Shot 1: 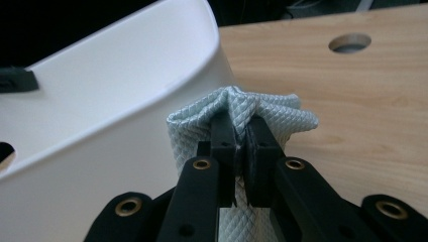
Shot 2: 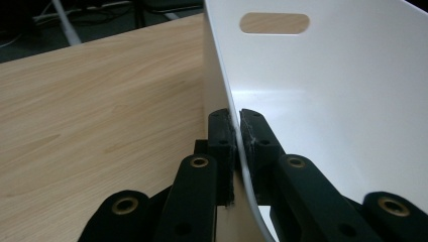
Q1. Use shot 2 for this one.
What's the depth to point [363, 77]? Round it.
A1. 25 centimetres.

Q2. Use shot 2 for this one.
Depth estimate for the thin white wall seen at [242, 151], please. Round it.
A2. 9 centimetres.

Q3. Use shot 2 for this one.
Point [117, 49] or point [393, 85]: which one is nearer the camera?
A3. Point [393, 85].

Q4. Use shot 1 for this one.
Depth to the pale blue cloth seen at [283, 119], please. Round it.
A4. 11 centimetres.

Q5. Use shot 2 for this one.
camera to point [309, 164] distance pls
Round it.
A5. 7 centimetres.

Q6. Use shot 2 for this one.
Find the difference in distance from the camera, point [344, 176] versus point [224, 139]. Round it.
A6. 15 centimetres.

